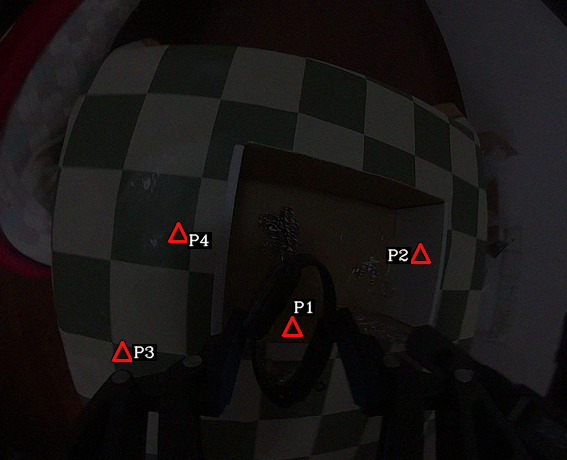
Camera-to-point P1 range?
The range from the camera to point P1 is 0.182 m.
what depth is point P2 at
The z-distance from the camera to point P2 is 0.207 m.
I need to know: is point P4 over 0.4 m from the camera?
No.
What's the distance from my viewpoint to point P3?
The distance from the camera to point P3 comes out to 0.178 m.
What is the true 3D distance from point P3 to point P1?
The distance of point P3 from point P1 is about 0.166 m.
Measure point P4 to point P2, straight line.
As the crow flies, point P4 to point P2 is 0.218 m.
